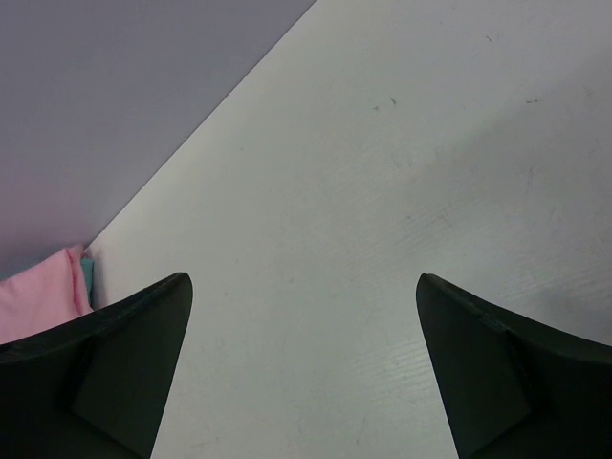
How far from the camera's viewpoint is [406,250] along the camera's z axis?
27.9 cm

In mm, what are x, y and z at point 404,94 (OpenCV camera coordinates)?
(81, -109, 305)

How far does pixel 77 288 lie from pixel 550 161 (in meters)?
0.654

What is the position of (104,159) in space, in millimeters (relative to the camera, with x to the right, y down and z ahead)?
(-280, -97, 526)

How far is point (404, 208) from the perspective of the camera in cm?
28.7

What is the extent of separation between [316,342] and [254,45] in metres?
0.331

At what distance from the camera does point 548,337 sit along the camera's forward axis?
0.080 m

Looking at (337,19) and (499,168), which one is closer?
(499,168)

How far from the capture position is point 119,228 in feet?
2.119

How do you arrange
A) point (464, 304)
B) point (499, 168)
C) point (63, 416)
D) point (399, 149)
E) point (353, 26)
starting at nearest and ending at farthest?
1. point (63, 416)
2. point (464, 304)
3. point (499, 168)
4. point (399, 149)
5. point (353, 26)

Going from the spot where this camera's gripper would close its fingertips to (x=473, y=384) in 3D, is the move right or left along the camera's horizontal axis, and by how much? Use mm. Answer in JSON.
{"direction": "right", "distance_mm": 47}

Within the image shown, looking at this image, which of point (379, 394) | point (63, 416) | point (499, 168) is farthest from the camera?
point (379, 394)

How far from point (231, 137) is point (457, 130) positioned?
0.910 ft

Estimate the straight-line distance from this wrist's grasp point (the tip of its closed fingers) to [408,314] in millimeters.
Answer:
149

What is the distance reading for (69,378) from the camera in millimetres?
74

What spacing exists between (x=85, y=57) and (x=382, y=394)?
426 mm

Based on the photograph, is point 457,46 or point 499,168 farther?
point 457,46

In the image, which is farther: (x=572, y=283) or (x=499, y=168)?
(x=499, y=168)

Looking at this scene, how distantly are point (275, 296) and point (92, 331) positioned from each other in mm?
279

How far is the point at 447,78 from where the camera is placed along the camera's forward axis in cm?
28.2

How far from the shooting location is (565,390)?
6.2 centimetres

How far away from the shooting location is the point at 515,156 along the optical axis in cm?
24.0

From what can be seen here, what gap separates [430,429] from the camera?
244 millimetres

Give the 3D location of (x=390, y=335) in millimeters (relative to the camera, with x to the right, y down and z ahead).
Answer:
(63, 78, 275)

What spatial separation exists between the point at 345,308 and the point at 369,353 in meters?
0.040

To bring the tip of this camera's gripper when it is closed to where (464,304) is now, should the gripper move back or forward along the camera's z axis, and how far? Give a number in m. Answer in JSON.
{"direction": "back", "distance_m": 0.046}

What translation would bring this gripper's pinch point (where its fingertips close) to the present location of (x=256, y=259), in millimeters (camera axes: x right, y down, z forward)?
(-46, 14, 240)
